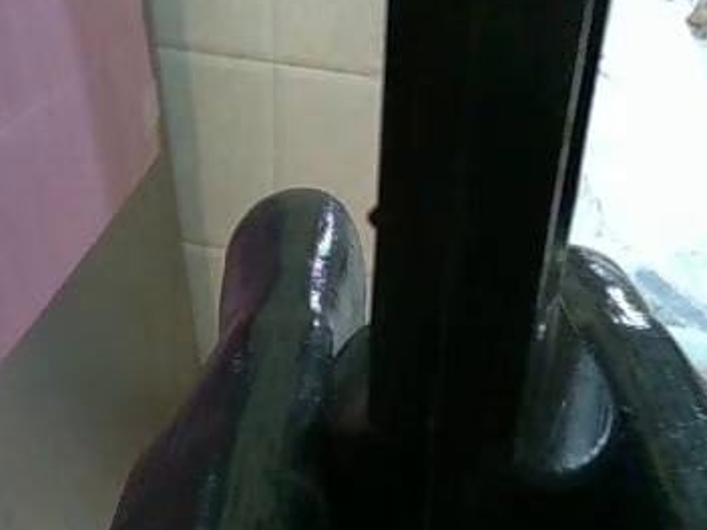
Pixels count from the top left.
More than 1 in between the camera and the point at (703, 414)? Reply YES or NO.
YES
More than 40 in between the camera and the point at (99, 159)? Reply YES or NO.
NO
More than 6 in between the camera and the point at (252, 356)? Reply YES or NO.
NO
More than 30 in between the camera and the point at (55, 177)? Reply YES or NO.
NO
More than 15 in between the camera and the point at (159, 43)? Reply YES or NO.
YES
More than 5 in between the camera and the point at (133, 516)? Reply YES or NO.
NO
